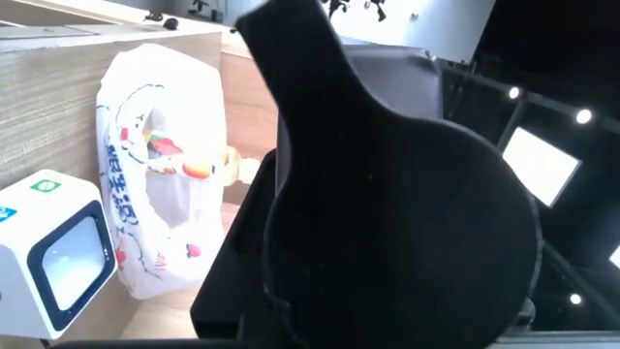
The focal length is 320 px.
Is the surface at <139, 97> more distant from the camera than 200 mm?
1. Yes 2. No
1.
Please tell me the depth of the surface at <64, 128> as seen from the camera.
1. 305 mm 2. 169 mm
1.
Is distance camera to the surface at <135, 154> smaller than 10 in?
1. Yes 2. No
2.
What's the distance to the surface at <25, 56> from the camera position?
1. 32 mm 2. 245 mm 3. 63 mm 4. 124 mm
2.
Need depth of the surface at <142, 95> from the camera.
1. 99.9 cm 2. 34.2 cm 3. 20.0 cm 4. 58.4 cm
2.
